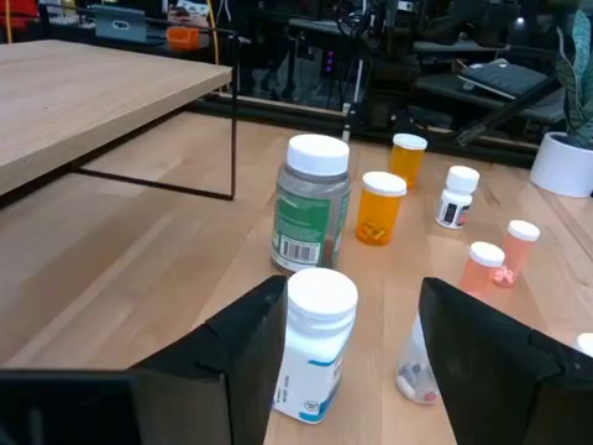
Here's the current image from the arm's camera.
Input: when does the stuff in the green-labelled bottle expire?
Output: I can't tell its expiry date from this photo.
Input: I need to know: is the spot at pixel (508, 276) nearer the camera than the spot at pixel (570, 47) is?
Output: Yes
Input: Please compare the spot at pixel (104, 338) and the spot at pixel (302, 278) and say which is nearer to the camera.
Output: The spot at pixel (302, 278)
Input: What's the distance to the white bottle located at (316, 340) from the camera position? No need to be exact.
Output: 21 cm
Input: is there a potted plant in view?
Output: Yes, at the right edge.
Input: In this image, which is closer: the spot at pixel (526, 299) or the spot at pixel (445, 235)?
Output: The spot at pixel (526, 299)
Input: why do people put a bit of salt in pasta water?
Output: It seasons the pasta as it cooks.
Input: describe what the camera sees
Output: A black two-fingered gripper is reaching toward a group of pill and supplement bottles on a wooden surface, with dark equipment and a potted plant in the background.
